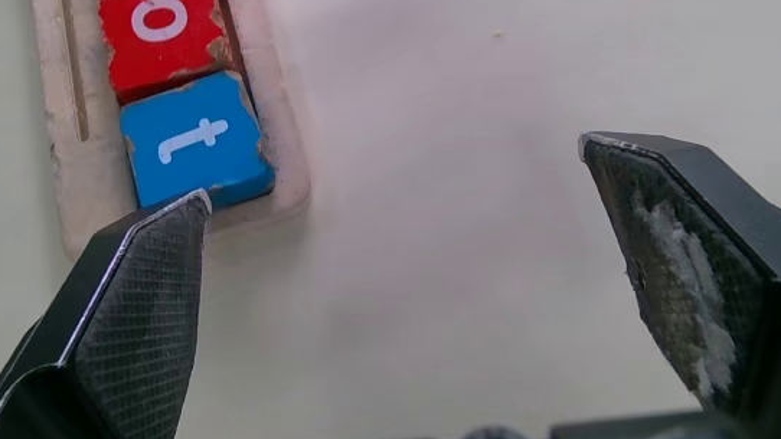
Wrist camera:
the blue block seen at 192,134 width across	3.1 centimetres
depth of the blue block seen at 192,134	13.4 centimetres
